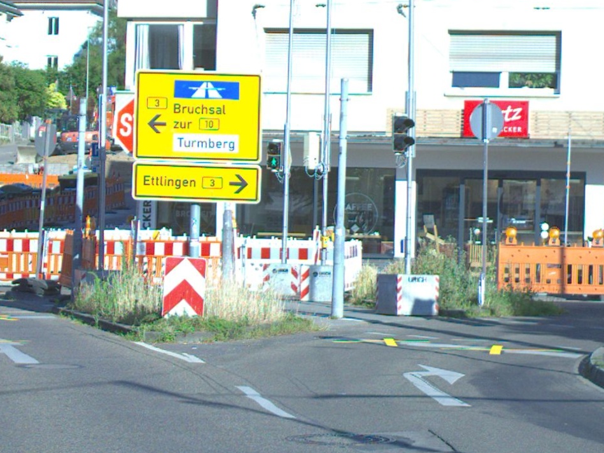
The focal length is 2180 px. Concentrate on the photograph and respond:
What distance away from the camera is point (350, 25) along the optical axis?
162 feet

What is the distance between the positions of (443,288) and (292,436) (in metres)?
17.6

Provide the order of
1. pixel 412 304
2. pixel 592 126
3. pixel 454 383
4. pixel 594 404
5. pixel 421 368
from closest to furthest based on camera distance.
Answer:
pixel 594 404
pixel 454 383
pixel 421 368
pixel 412 304
pixel 592 126

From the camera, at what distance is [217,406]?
17926 mm

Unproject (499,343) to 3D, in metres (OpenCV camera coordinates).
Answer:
(2.43, 1.43, 26.81)

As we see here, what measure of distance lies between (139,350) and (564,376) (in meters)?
5.18

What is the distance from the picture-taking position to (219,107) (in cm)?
2911

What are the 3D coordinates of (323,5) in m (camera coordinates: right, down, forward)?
(0.48, -4.98, 49.51)

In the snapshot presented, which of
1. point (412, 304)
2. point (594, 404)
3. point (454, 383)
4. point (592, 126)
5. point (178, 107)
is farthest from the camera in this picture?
point (592, 126)

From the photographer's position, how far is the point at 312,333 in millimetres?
28229

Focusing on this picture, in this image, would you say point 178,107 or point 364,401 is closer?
point 364,401

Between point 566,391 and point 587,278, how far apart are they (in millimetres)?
22180

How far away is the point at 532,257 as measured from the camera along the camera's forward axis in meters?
42.4

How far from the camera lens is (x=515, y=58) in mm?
48935

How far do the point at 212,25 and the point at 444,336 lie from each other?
2399 centimetres

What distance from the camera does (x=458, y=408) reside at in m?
17.7

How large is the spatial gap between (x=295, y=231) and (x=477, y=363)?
87.9 feet

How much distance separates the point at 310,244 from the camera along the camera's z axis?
150 feet

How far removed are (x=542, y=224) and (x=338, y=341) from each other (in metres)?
26.5

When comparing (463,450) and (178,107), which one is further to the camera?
(178,107)

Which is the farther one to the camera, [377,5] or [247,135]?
[377,5]

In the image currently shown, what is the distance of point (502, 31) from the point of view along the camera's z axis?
4896 cm

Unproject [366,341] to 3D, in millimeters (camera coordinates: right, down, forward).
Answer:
(796, 1405, 26809)
